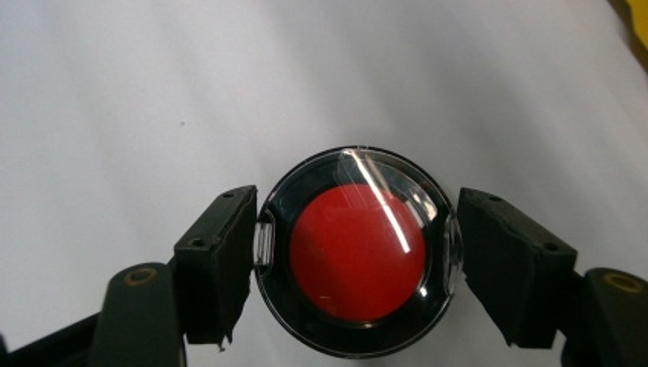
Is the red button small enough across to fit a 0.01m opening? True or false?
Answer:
False
